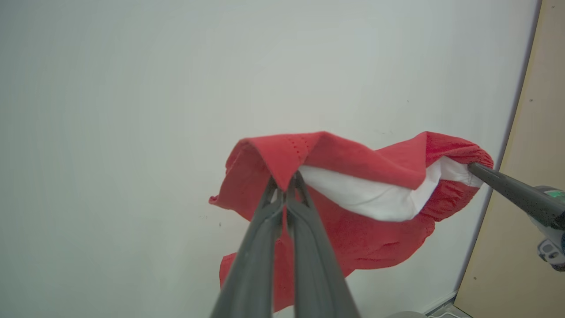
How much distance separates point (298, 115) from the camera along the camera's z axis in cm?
38.9

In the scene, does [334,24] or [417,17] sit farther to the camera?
[417,17]

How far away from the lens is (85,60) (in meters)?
0.249

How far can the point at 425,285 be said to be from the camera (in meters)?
0.739

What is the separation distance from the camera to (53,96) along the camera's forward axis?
0.241 meters

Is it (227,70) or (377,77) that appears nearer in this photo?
(227,70)

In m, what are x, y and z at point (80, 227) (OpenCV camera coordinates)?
(-0.266, 0.098, 0.278)

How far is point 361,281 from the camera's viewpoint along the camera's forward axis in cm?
56.8

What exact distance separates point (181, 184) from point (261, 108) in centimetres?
17.2

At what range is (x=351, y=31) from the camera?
40.2cm

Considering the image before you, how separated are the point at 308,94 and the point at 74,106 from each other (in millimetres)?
332

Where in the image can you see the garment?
[353, 163]

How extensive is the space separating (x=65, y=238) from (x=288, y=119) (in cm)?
35.7

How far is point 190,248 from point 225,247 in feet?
0.189

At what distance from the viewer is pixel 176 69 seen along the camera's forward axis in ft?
0.964

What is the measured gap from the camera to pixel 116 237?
29.9cm

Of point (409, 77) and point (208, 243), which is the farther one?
point (409, 77)

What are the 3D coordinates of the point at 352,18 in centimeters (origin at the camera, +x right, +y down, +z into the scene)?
(13.2, -25.1, 39.7)
